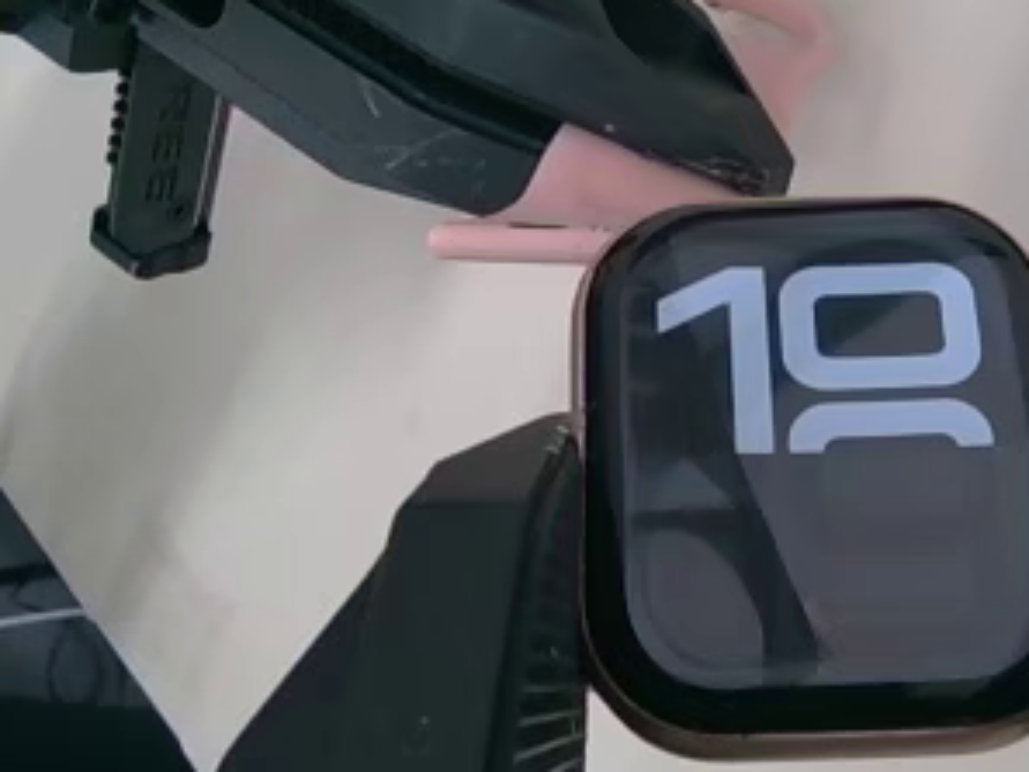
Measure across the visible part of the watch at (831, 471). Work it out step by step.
True size ≈ 4.0 cm
Opposite edges: (831, 202), (831, 752)
Size in pixels = 752 - 202 = 550 px
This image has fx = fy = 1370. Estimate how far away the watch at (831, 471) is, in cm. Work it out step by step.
Distance from the camera = focal length · true size / size in pixels = 1370 · 4.0 / 550 = 10.0 cm
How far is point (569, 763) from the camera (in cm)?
7.9
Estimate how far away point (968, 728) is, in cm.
9.1
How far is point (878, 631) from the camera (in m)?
0.093
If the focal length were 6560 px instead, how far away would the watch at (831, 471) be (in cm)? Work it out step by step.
Distance from the camera = focal length · true size / size in pixels = 6560 · 4.0 / 550 = 47.7 cm
